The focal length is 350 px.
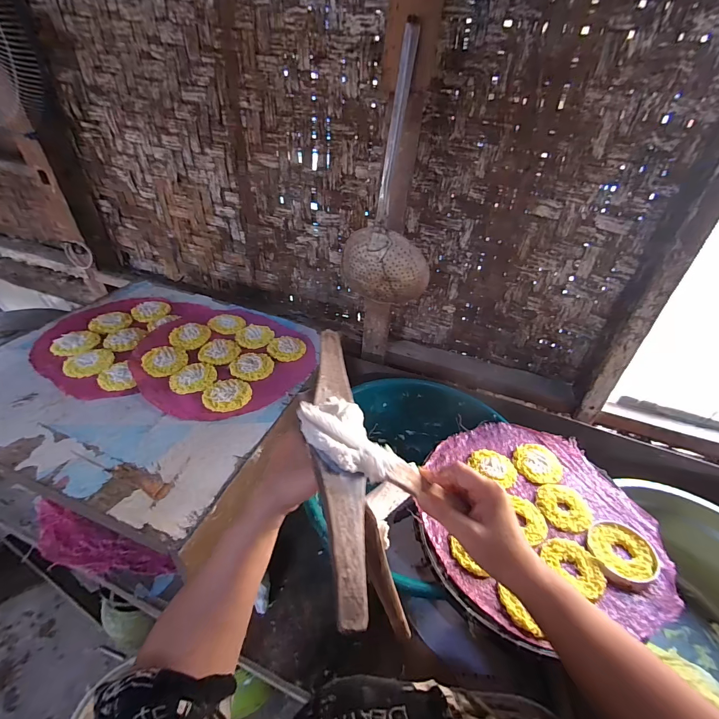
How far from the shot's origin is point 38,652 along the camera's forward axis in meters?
1.067

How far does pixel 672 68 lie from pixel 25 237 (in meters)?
1.908

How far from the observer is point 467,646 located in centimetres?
56.1

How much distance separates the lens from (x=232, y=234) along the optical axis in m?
0.999

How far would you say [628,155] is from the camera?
24.72 inches

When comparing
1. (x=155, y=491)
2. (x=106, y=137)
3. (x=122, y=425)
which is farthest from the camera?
(x=106, y=137)

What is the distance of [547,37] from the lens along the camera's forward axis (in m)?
0.595

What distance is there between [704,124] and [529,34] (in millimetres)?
316

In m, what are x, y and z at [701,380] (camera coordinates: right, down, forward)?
(1.032, 0.064, 1.068)

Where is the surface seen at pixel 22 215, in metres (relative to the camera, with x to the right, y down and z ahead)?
(-1.221, -0.522, 1.283)

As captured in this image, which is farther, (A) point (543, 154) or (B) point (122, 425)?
(A) point (543, 154)

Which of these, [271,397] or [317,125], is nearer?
[271,397]

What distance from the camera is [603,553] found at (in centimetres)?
50.9

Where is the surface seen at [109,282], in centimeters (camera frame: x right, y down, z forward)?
(-87.3, -26.9, 123.6)

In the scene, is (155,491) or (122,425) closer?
(155,491)

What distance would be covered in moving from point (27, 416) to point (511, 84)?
1.000 meters

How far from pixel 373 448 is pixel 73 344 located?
709 millimetres

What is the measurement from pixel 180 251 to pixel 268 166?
45.0cm

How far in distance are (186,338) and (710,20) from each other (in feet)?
3.312

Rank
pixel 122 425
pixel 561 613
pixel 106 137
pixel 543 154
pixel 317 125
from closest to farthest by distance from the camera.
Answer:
1. pixel 561 613
2. pixel 122 425
3. pixel 543 154
4. pixel 317 125
5. pixel 106 137

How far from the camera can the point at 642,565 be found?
19.45 inches

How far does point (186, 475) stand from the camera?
0.508 m

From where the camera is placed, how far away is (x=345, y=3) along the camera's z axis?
0.633 metres
